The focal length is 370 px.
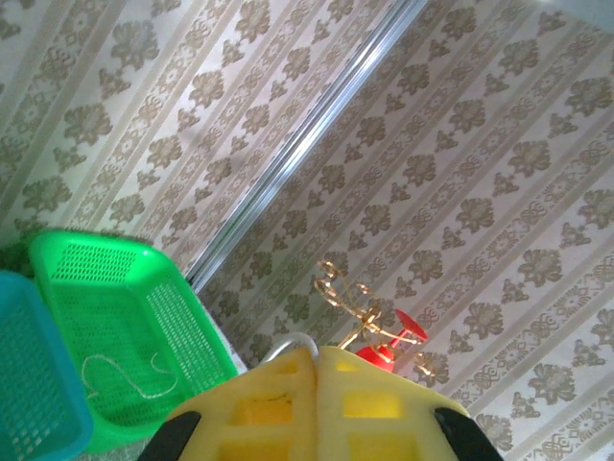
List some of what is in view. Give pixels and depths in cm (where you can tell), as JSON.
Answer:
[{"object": "gold wire stand", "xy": [341, 288]}, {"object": "green basket", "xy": [182, 327], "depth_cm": 70.4}]

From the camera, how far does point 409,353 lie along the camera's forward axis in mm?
733

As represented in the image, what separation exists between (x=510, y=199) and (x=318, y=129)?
0.43 metres

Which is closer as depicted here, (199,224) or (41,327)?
(41,327)

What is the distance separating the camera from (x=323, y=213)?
0.85m

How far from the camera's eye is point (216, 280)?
97.2cm

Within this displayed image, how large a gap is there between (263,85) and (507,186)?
493 millimetres

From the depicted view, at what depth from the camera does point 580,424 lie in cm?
60.0

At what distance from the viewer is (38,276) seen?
524mm

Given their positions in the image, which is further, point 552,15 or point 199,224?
point 199,224

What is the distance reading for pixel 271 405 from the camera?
0.238 ft

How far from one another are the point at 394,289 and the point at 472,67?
1.526ft

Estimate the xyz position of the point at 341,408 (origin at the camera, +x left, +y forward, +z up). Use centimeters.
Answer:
(-0.5, 6.5, -3.1)

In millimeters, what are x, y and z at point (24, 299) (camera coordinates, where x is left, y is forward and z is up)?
(370, 479, -88)

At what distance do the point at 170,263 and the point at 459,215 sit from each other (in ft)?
1.91

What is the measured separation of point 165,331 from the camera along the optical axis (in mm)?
714

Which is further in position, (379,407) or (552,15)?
(552,15)

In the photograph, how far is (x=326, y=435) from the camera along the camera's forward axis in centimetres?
5.7
